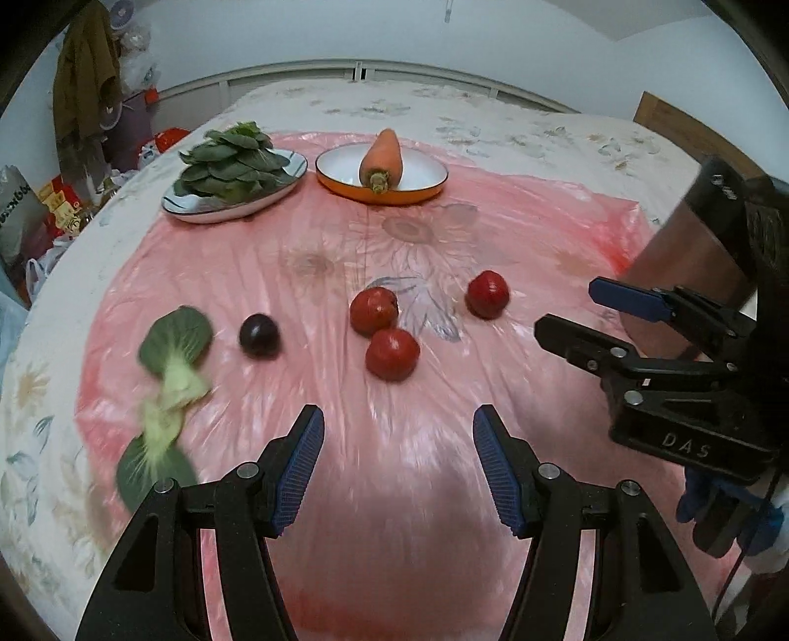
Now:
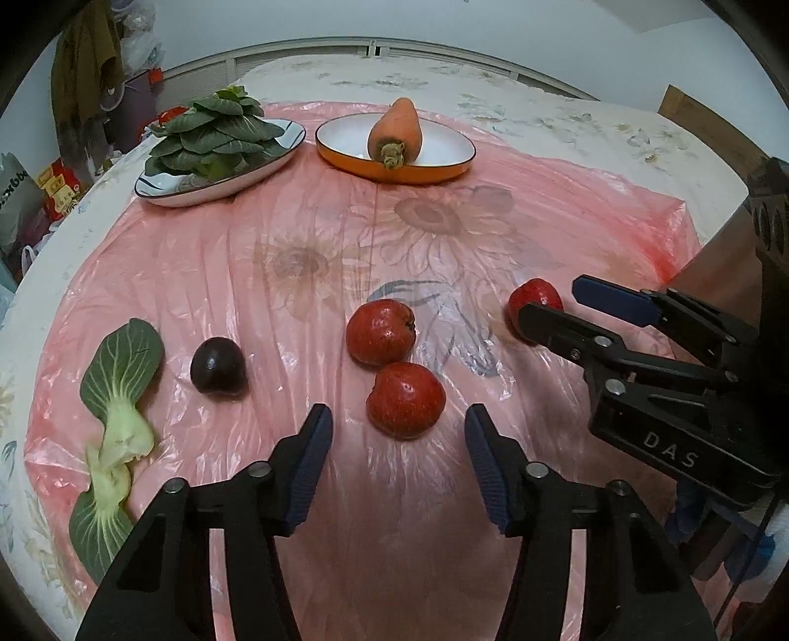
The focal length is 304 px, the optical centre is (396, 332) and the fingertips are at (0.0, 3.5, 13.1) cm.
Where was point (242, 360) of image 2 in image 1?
[277, 330]
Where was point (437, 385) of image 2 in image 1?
[413, 341]
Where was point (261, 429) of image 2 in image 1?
[291, 377]
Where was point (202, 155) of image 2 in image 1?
[227, 181]
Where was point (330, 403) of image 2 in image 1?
[340, 358]
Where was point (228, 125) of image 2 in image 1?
[247, 157]
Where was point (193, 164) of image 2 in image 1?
[217, 189]
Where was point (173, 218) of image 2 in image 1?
[201, 231]
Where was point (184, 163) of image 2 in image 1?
[211, 187]
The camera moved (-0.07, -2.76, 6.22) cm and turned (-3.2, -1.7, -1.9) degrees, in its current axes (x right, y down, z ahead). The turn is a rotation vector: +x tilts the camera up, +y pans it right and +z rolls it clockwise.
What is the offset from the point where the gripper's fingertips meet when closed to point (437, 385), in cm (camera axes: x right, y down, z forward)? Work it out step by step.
In image 1: (413, 341)
Lens distortion: small
Without the rotation = (413, 341) rotated by (3.2, 1.7, 1.9) degrees = (422, 325)
Parallax in y = 325 − 385 = -60 px
Pixels from centre = 325 − 332 = -7 px
Depth = (focal length × move down − pixels from centre × move ahead) / parallax = (304 × (-2.76) − (-7) × 6.22) / (-60) = (-839.04 − (-43.54)) / (-60) = -795.5 / (-60) = 13.3 cm
Right of the camera = (x − centre x) × depth / focal length = (437 − 396) × 13.3 / 304 = 1.8 cm
Down from the camera = (y − centre y) × depth / focal length = (385 − 332) × 13.3 / 304 = 2.3 cm
From the fingertips = (right, down, depth) − fingertips = (1.8, 2.3, 13.3) − (0.0, 3.5, 13.1) = (1.8, -1.2, 0.2) cm
Is that point where the fingertips would close? maybe
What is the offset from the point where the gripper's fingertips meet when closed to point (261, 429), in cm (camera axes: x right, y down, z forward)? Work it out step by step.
In image 1: (291, 377)
Lens distortion: too large to triangulate
Estimated depth ≈ 11.9 cm
Right of the camera ≈ -5.9 cm
Down from the camera ≈ 4.3 cm
From the fingertips = (right, down, depth) − fingertips = (-5.9, 4.3, 11.9) − (0.0, 3.5, 13.1) = (-5.9, 0.8, -1.2) cm
Is that point where the fingertips would close? no
